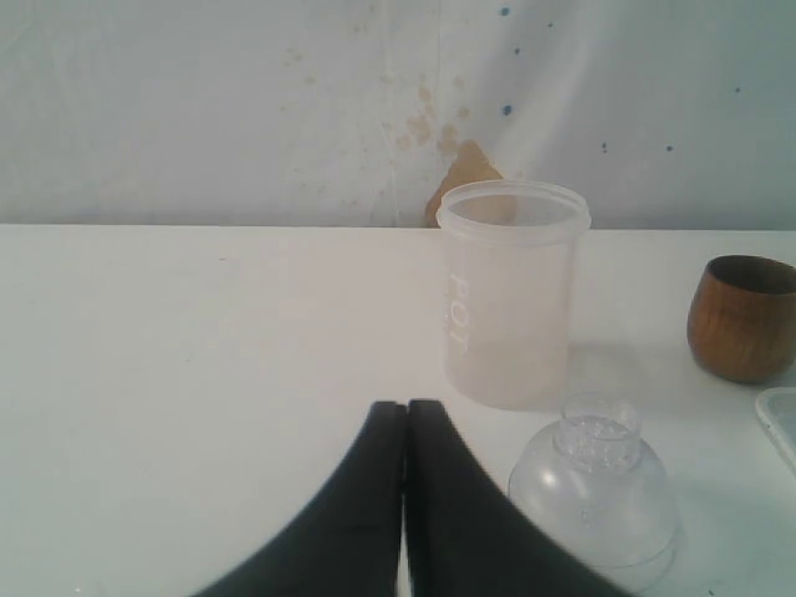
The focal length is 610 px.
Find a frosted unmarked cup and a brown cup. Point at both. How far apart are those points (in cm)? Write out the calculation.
Frosted unmarked cup: at (510, 233), depth ≈ 36.7 cm
Brown cup: at (741, 317), depth ≈ 42.2 cm
Offset in the image plane ≈ 17.6 cm
Depth offset = 42.2 - 36.7 = 5.5 cm
Total distance = √(offset in the image plane² + depth offset²) = √(17.6² + 5.5²) = 18.4 cm
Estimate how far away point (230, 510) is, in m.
0.36
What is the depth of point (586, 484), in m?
0.30
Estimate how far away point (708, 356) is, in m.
0.45
